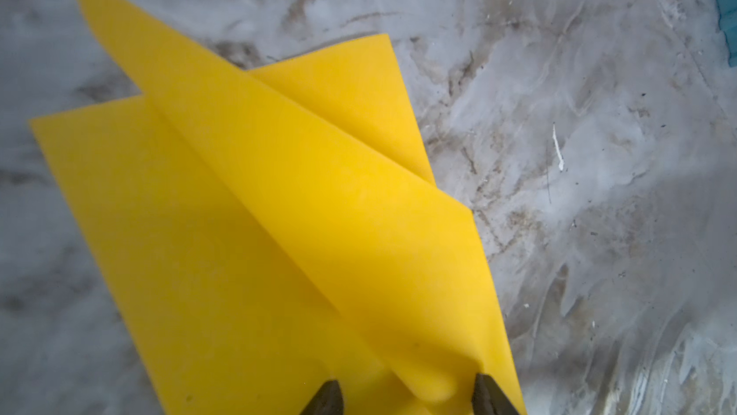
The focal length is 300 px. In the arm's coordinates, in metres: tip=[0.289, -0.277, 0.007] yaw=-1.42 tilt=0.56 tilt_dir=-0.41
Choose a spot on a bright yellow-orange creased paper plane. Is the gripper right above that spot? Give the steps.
Bright yellow-orange creased paper plane: pixel (289, 256)
Going straight down, the gripper lands at: (395, 386)
Error right in the picture ≈ -0.034 m
Error up in the picture ≈ 0.043 m
Picture right, in the arm's axes = (cos(yaw), sin(yaw)) = (cos(-1.42), sin(-1.42)) = (0.150, -0.989)
Picture up, in the arm's axes = (-sin(yaw), cos(yaw)) = (0.989, 0.150)
Move = error right × picture right + error up × picture up = -0.034 × (0.150, -0.989) + 0.043 × (0.989, 0.150) = (0.037, 0.040) m
Goal = tip + move = (0.289, -0.277) + (0.037, 0.040) = (0.326, -0.237) m
Distance to move = √(0.037² + 0.040²) = 0.054 m
Lined up (within 0.02 m)? 0.054 ≥ 0.02, so no
